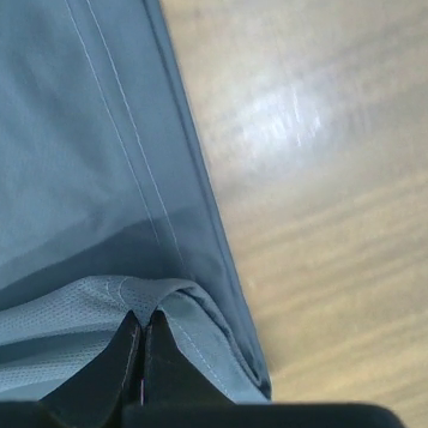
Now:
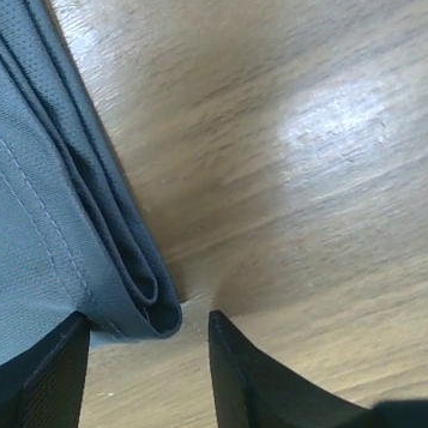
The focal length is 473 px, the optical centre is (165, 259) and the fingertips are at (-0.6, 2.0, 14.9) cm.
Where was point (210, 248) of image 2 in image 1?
[290, 310]
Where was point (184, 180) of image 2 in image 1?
[281, 264]
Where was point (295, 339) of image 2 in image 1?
[341, 366]
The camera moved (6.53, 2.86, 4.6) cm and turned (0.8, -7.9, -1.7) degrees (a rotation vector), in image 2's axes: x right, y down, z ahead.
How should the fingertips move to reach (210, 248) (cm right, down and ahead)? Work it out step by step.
Same point in image 1: (290, 310)
Lens distortion: small
Without the rotation = (290, 310) rotated by (-0.8, 7.9, 1.7) degrees = (361, 324)
Parallax in x = 361 − 210 = 151 px
Pixels from centre = 361 − 165 = 196 px
Depth = (focal length × move right − pixels from centre × move ahead) / parallax = (473 × 6.53 − 196 × 4.6) / 151 = (3088.69 − 901.6) / 151 = 2187.09 / 151 = 14.5 cm
Right of the camera = (x − centre x) × depth / focal length = (210 − 165) × 14.5 / 473 = 1.4 cm
Down from the camera = (y − centre y) × depth / focal length = (248 − 259) × 14.5 / 473 = -0.3 cm
Offset = (right, down, depth) − fingertips = (1.4, -0.3, 14.5) − (-0.6, 2.0, 14.9) = (2.0, -2.3, -0.4) cm
Between the fingers? maybe
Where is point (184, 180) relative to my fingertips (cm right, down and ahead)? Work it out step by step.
Same point in image 1: (281, 264)
Lens distortion: small
Without the rotation = (281, 264) rotated by (-0.8, 7.9, 1.7) degrees = (353, 276)
Parallax in x = 353 − 184 = 169 px
Pixels from centre = 353 − 165 = 188 px
Depth = (focal length × move right − pixels from centre × move ahead) / parallax = (473 × 6.53 − 188 × 4.6) / 169 = (3088.69 − 864.8) / 169 = 2223.89 / 169 = 13.2 cm
Right of the camera = (x − centre x) × depth / focal length = (184 − 165) × 13.2 / 473 = 0.5 cm
Down from the camera = (y − centre y) × depth / focal length = (180 − 259) × 13.2 / 473 = -2.2 cm
Offset = (right, down, depth) − fingertips = (0.5, -2.2, 13.2) − (-0.6, 2.0, 14.9) = (1.1, -4.2, -1.7) cm
Between the fingers? no
